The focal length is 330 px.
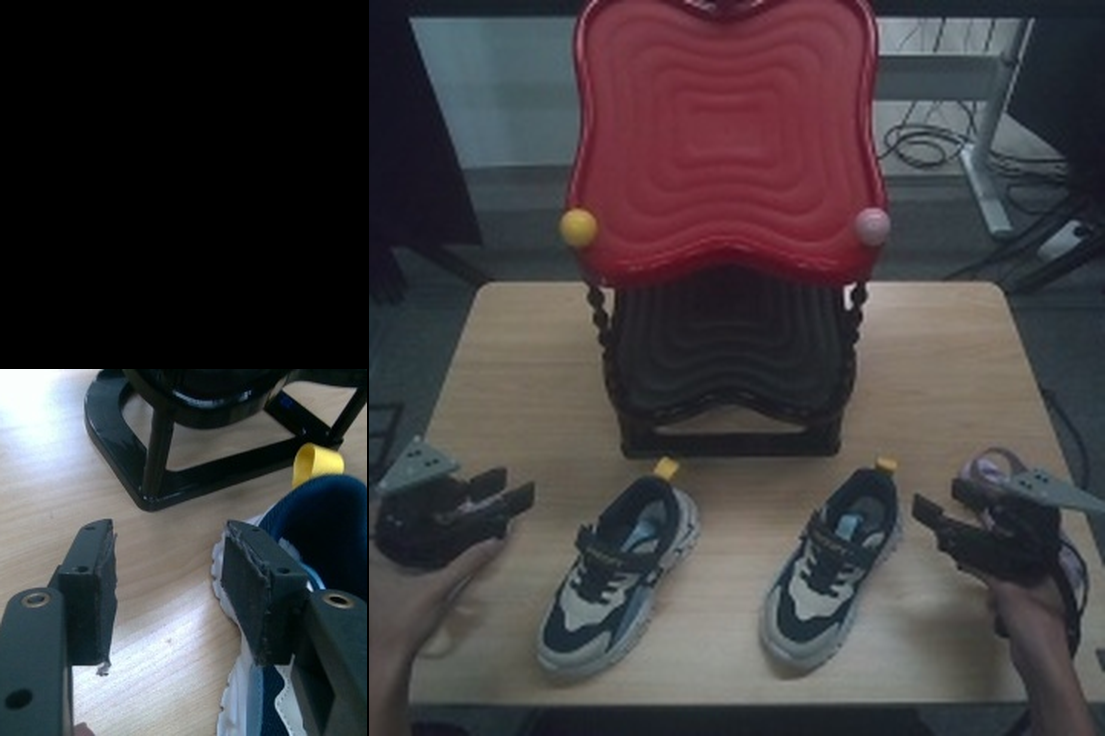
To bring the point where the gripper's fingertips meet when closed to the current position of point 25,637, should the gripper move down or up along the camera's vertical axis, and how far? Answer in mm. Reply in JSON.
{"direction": "down", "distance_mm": 21}

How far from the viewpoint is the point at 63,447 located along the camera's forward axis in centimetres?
31.4

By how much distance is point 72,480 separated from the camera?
11.49 inches

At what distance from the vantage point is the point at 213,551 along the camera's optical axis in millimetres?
268

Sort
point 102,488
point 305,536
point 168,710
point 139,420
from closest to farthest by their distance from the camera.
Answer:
1. point 168,710
2. point 305,536
3. point 102,488
4. point 139,420

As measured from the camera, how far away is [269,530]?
19.8 cm

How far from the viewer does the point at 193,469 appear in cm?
31.7

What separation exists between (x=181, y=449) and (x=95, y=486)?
106mm

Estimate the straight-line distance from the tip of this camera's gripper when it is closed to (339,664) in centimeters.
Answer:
6.2

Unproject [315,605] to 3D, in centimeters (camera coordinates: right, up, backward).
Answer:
(2.9, -1.2, -7.7)

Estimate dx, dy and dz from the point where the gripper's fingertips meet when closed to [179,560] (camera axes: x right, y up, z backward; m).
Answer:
(0.003, -0.011, -0.158)

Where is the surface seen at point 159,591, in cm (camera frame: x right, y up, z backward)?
(-1.8, -2.9, -24.5)

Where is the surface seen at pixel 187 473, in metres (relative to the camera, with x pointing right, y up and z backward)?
(0.003, 0.073, -0.311)

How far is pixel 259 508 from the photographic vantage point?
0.321m

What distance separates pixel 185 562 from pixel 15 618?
204 mm

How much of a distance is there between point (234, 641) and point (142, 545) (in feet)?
0.331

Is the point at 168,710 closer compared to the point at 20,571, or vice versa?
the point at 168,710

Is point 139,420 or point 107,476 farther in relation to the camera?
point 139,420

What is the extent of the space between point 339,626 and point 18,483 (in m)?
0.281

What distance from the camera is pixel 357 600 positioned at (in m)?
0.079

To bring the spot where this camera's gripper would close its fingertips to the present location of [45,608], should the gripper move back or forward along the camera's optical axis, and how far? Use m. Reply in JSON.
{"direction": "back", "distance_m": 0.038}

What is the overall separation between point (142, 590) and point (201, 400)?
0.443 feet

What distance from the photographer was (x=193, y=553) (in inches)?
10.75

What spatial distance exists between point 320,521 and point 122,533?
14.5 cm

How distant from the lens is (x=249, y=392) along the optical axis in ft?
0.759

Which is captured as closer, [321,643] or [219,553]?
[321,643]

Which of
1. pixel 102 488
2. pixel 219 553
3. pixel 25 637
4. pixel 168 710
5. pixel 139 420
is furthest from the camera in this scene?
pixel 139 420
